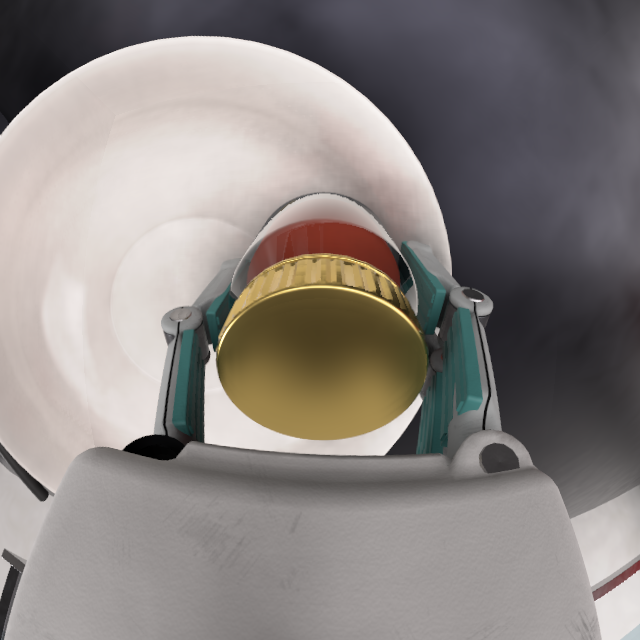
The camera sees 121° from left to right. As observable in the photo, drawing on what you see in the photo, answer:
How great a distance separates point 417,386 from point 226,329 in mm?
54

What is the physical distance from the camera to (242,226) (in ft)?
0.50

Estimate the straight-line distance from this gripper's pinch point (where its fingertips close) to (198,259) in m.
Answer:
0.07

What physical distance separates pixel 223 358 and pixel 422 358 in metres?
0.05

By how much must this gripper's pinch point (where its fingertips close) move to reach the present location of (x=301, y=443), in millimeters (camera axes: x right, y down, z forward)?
(-13, 91, 54)

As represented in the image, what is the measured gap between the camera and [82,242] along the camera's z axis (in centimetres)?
11.6

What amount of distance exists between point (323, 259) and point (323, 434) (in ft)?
0.19

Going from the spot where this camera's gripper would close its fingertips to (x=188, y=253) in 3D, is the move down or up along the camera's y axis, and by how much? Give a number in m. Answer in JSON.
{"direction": "up", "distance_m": 0.025}

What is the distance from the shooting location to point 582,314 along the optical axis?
212mm

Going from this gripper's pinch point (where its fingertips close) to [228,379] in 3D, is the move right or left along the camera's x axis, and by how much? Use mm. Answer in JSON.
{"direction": "left", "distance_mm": 27}

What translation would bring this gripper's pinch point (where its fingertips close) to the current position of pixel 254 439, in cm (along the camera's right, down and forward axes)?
(-4.4, 8.9, 5.5)

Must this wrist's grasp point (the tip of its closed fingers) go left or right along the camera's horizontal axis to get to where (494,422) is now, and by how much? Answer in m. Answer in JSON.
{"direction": "right", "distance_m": 0.035}

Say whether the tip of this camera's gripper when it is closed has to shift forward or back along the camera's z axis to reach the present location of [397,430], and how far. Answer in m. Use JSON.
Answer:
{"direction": "forward", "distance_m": 0.030}

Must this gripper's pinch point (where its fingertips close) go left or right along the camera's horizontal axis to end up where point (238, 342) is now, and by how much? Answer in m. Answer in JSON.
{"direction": "left", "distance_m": 0.022}

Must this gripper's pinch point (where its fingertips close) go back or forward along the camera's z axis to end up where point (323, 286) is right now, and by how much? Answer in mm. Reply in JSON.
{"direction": "back", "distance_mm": 65}

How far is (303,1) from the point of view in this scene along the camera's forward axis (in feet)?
0.34

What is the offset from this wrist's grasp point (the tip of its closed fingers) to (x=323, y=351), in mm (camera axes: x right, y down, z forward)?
(0, 19, -55)

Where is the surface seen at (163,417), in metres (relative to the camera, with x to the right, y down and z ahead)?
(-0.036, 0.023, 0.061)

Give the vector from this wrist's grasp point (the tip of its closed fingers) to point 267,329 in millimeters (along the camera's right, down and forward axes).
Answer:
(-14, 13, -58)

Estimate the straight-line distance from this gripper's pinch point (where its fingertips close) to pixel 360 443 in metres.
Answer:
0.10
